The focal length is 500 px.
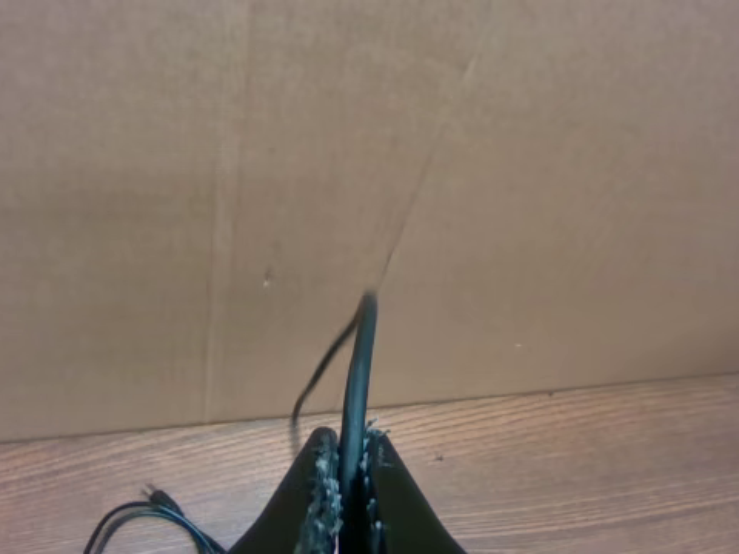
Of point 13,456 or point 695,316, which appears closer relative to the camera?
point 13,456

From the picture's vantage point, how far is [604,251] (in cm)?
47.3

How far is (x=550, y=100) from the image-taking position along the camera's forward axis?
0.33 meters

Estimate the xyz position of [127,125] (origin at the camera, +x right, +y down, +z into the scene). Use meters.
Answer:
(-0.137, -0.086, 0.278)

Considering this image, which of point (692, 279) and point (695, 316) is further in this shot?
point (695, 316)

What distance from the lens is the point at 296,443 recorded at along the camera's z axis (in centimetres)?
54.6

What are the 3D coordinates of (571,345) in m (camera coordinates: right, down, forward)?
(0.240, 0.081, 0.599)

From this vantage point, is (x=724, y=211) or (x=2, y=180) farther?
(x=724, y=211)

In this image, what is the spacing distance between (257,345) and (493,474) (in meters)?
0.32

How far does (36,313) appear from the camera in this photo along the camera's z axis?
0.37m

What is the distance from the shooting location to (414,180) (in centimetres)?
35.7

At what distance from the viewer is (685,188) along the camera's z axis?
0.43 meters

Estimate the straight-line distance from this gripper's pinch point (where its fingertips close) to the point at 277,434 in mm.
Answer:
484

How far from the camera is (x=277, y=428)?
55.4 centimetres

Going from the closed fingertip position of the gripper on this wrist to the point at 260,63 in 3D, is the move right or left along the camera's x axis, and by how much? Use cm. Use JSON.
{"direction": "left", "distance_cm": 5.6}

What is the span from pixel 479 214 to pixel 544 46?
0.13 metres

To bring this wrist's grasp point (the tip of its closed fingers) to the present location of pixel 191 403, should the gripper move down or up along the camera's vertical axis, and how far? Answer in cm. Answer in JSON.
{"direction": "down", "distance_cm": 9.5}

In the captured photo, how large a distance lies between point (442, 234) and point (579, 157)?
0.12 metres

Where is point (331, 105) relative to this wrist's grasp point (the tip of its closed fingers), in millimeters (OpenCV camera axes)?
(-19, -137, 204)

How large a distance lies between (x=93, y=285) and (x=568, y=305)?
44.5 centimetres

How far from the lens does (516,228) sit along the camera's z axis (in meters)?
0.42

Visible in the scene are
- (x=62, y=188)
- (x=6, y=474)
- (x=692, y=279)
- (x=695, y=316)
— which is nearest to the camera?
(x=62, y=188)

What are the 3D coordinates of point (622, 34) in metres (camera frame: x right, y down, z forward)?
(0.155, -0.149, 0.309)

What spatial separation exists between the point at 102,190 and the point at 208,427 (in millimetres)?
318

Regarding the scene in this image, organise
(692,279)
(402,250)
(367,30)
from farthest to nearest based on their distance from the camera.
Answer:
1. (692,279)
2. (402,250)
3. (367,30)

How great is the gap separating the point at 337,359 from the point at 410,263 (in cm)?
14.1

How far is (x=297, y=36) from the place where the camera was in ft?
0.87
